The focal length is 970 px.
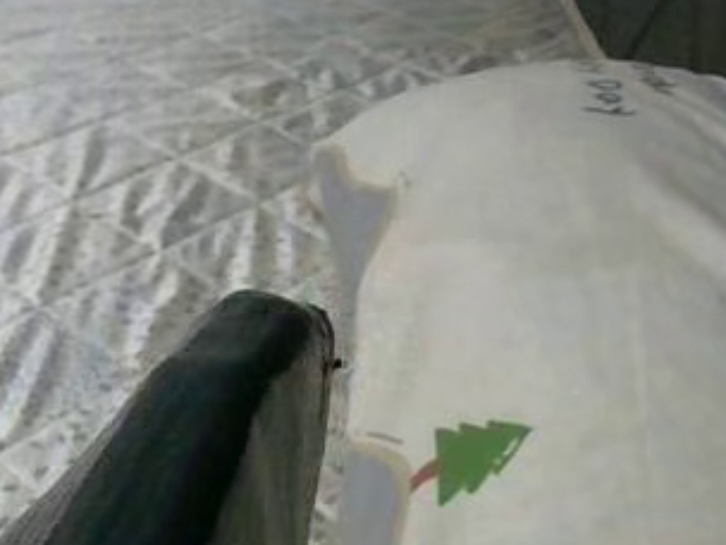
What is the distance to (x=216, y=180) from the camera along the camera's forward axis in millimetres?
786

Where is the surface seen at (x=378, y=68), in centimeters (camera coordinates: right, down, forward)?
(1.7, -19.8, 94.7)

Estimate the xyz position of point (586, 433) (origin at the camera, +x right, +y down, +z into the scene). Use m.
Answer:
(0.090, 0.065, 0.380)

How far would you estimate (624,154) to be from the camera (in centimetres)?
52.0

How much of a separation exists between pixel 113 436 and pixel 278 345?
1.9cm

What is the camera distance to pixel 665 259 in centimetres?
44.2

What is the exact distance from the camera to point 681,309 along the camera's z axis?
41.5 centimetres

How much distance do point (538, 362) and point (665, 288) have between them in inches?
2.76

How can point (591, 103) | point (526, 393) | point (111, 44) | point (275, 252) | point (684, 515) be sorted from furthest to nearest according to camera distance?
point (111, 44), point (275, 252), point (591, 103), point (526, 393), point (684, 515)

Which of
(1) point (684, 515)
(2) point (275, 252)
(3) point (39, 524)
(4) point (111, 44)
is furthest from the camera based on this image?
(4) point (111, 44)

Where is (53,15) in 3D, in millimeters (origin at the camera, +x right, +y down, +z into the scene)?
(-305, -258, 1020)

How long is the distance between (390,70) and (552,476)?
63.6 cm

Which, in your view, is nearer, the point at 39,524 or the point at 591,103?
the point at 39,524

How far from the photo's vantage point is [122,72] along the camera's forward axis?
0.923 metres

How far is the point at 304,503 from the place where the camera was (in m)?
0.098

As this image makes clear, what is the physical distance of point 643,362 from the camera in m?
0.398

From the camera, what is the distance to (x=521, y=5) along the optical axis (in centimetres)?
107.7

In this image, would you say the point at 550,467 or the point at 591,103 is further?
the point at 591,103

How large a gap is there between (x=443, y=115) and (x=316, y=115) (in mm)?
273

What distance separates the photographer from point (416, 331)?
47.0cm

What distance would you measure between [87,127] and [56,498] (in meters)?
0.813

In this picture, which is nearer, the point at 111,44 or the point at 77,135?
the point at 77,135

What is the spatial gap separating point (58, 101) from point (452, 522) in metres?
0.629
